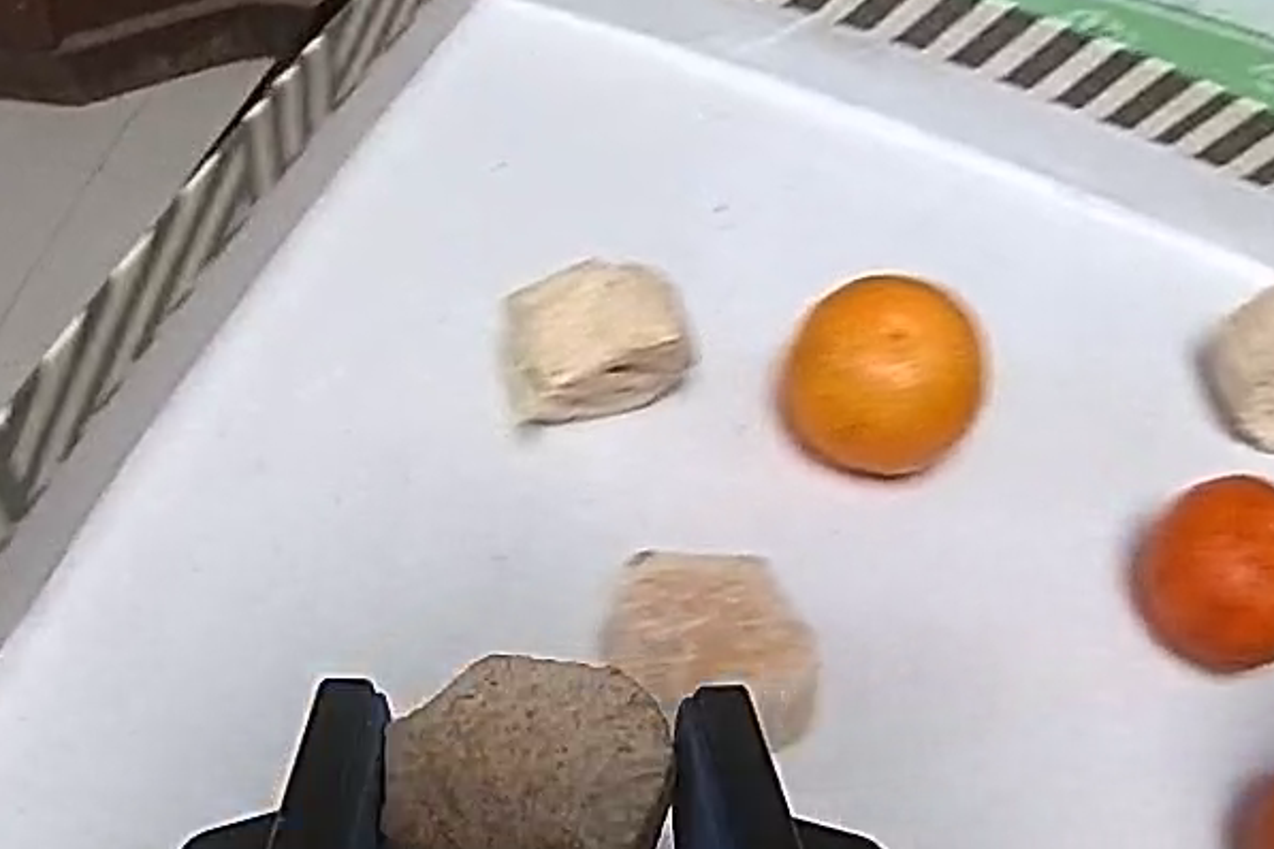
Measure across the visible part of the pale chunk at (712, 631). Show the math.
Actual size ≈ 3.2 cm
Edge pixels: (610, 593), (820, 672)
Size in the image = √((820 − 610)² + (672 − 593)²) = 224 px
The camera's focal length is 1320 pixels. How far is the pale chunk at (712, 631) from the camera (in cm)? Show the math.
Depth = focal length × actual size / size in the image = 1320 × 3.2 / 224 = 18.9 cm
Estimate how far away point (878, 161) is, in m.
0.277
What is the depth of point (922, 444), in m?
0.209
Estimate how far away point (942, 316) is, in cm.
20.7
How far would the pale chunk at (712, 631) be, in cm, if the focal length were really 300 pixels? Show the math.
Depth = focal length × actual size / size in the image = 300 × 3.2 / 224 = 4.3 cm
